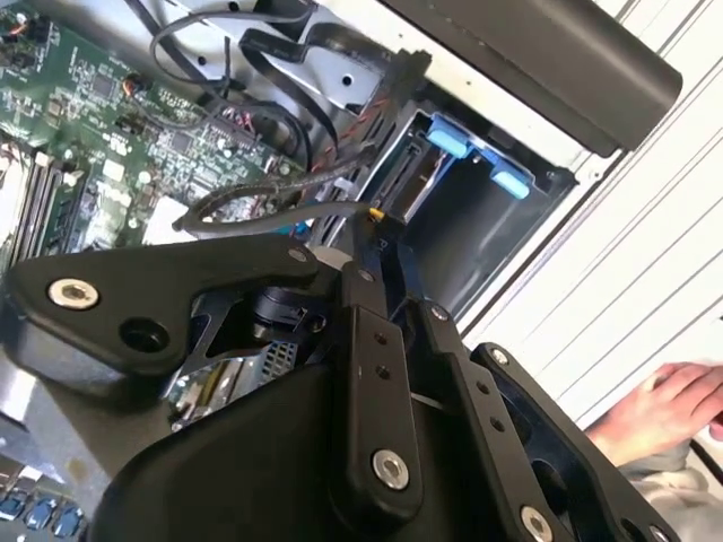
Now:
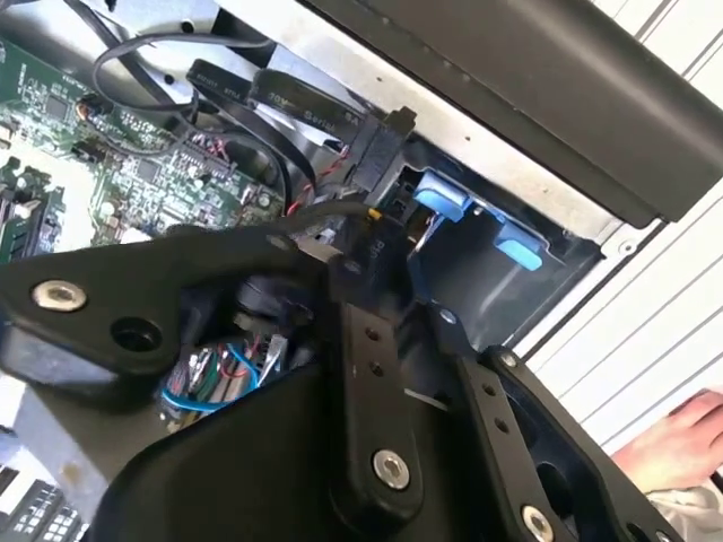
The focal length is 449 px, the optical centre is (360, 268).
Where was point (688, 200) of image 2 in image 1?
[641, 133]
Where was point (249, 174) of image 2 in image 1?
[271, 145]
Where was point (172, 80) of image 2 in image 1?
[204, 61]
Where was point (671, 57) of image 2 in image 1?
[643, 41]
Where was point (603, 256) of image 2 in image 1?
[577, 182]
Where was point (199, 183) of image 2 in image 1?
[227, 153]
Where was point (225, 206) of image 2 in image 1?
[249, 175]
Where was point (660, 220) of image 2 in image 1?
[621, 150]
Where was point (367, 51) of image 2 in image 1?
[392, 13]
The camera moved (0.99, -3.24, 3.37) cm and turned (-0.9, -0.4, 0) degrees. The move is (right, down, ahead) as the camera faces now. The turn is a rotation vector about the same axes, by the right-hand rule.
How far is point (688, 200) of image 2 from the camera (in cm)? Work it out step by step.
Match in image 1: (641, 133)
Lens distortion: small
Without the rotation = (641, 133) rotated by (0.9, 0.4, 0) degrees = (647, 125)
Parallax in y = 125 − 200 = -75 px
Pixels from centre = 125 − 268 = -143 px
Depth = (focal length × move down − pixels from centre × move ahead) ÷ parallax = (449 × (-3.24) − (-143) × 3.37) ÷ (-75) = (-1454.76 − (-481.91)) ÷ (-75) = -972.85 ÷ (-75) = 13.0 cm
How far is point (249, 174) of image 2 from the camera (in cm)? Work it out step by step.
Match in image 1: (271, 145)
Lens distortion: small
Without the rotation = (271, 145) rotated by (0.9, 0.4, 0) degrees = (274, 138)
Parallax in y = 138 − 174 = -36 px
Pixels from centre = 138 − 268 = -130 px
Depth = (focal length × move down − pixels from centre × move ahead) ÷ parallax = (449 × (-3.24) − (-130) × 3.37) ÷ (-36) = (-1454.76 − (-438.1)) ÷ (-36) = -1016.66 ÷ (-36) = 28.2 cm
